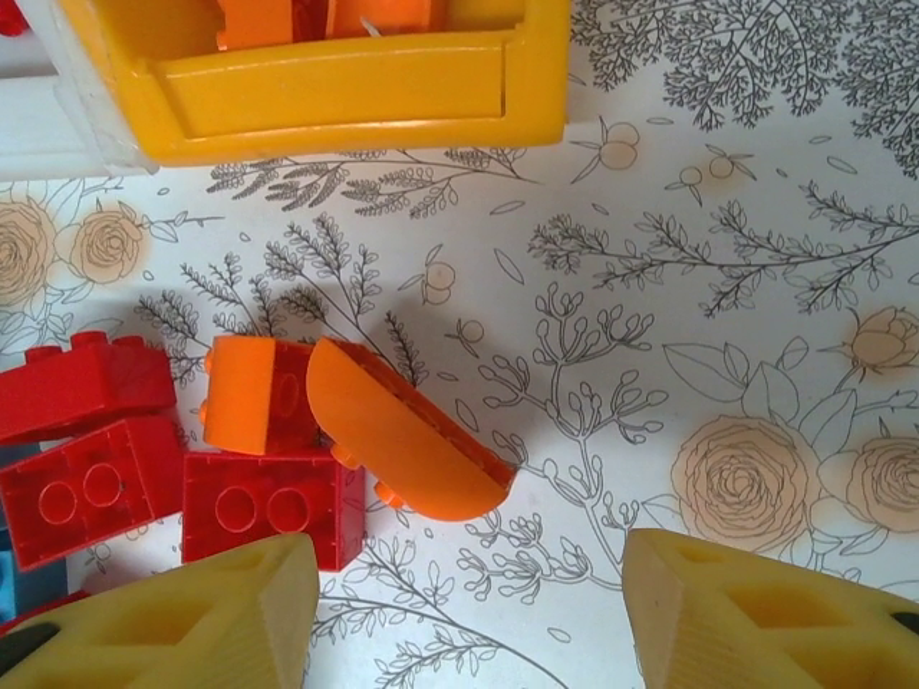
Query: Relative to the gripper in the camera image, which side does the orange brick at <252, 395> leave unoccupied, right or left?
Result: right
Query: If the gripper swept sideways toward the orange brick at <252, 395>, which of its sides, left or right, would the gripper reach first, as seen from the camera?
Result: right
